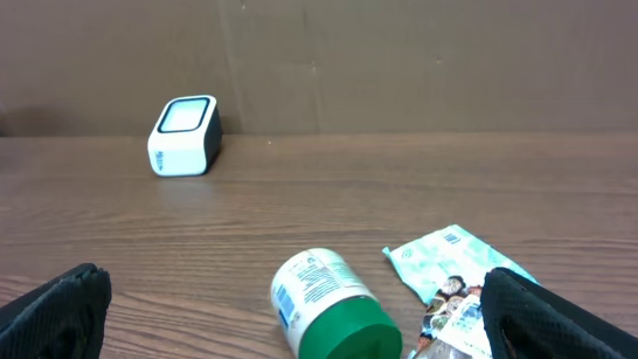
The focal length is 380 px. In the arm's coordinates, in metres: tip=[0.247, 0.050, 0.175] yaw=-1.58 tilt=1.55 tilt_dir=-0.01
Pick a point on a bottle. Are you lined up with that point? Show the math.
Bottle: at (333, 306)
Going straight down, the gripper lands: below the image
Gap right in the image ≈ 0.005 m
Gap up in the image ≈ 0.097 m
Image right, in the arm's axes = (cos(yaw), sin(yaw)) = (cos(-1.58), sin(-1.58)) = (-0.009, -1.000)
Image up, in the arm's axes = (-sin(yaw), cos(yaw)) = (1.000, -0.009)
Move = gap right × image right + gap up × image up = 0.005 × (-0.009, -1.000) + 0.097 × (1.000, -0.009) = (0.097, -0.006) m
Goal = tip + move = (0.247, 0.050) + (0.097, -0.006) = (0.344, 0.044) m
Length of the move = √(0.097² + (-0.006)²) = 0.097 m
Lined up (within 0.02 m)? 0.097 ≥ 0.02, so no
